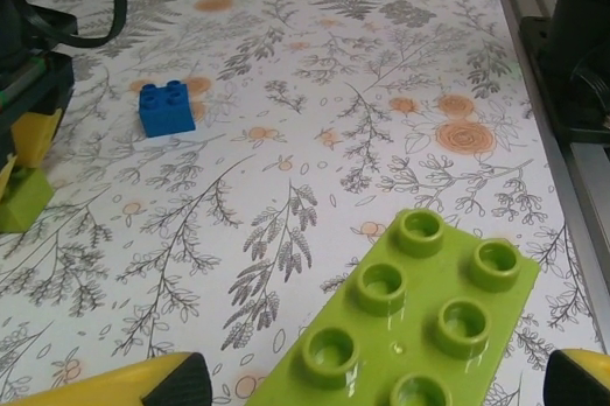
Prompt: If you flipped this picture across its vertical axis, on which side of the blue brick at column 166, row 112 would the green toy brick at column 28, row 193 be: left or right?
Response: Right

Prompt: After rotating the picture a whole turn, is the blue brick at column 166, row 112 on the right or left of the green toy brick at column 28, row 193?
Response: Right

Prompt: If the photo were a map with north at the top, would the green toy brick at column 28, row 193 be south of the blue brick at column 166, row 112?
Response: Yes

